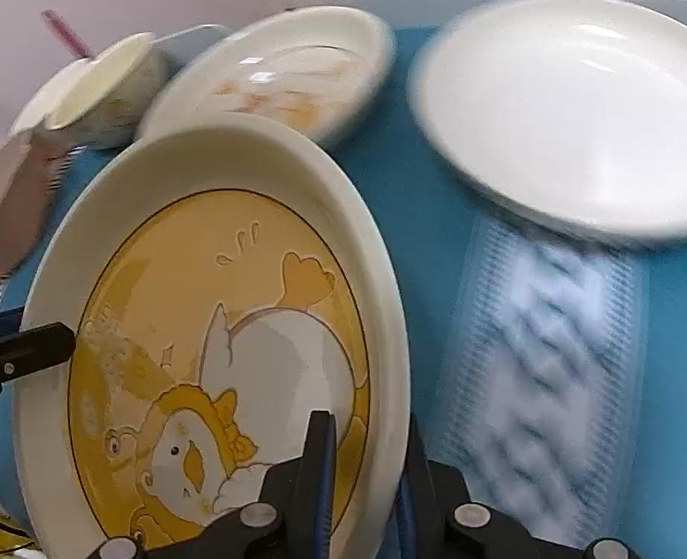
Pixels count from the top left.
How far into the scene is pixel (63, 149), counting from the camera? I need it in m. 0.390 metres.
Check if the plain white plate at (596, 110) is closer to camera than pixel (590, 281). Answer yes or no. No.
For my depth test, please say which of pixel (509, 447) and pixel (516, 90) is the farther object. Pixel (516, 90).
